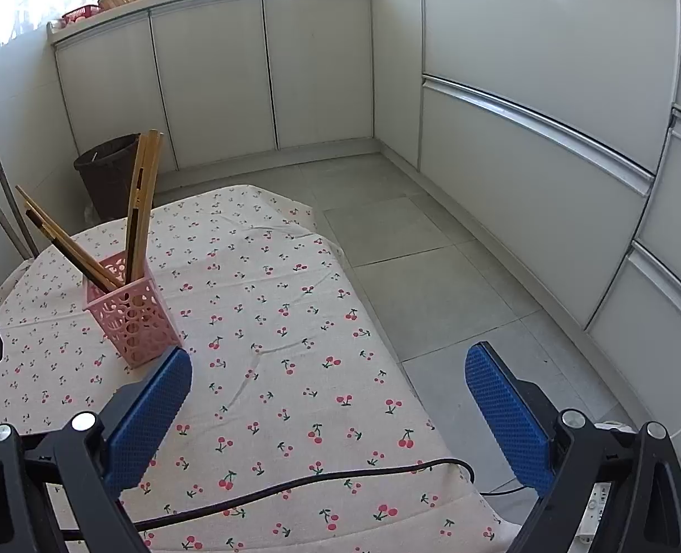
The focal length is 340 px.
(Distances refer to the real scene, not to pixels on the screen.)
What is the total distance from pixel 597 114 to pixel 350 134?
1.04m

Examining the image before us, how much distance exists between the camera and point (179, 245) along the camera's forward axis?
47.1cm

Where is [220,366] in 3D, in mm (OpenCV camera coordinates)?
(-119, 91, 321)

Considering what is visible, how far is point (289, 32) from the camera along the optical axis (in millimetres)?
964

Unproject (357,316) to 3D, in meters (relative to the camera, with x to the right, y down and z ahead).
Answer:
(0.018, 0.043, 0.370)

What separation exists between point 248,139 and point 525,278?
3.453ft

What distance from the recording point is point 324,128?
125.2 cm

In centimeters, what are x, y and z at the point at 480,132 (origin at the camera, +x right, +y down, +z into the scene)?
(33.1, -33.0, 70.4)

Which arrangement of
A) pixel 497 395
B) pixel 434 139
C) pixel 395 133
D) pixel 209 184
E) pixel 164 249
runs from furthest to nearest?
pixel 209 184
pixel 395 133
pixel 434 139
pixel 164 249
pixel 497 395

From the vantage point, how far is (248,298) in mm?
393

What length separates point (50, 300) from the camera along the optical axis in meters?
0.39

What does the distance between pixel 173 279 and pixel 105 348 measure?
0.13 metres

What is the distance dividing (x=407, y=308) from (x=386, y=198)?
494 mm

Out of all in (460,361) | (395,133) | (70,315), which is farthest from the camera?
(395,133)

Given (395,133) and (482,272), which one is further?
(395,133)

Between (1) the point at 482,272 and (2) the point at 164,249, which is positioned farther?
(1) the point at 482,272

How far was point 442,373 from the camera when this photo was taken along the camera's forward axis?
59.9cm

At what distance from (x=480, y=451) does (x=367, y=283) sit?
45.3 centimetres

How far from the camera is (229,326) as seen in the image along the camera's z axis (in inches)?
14.24

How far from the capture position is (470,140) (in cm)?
74.7

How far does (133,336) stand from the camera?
29.5 centimetres

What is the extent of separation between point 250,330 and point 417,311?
44.7 centimetres

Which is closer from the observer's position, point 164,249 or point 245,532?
point 245,532
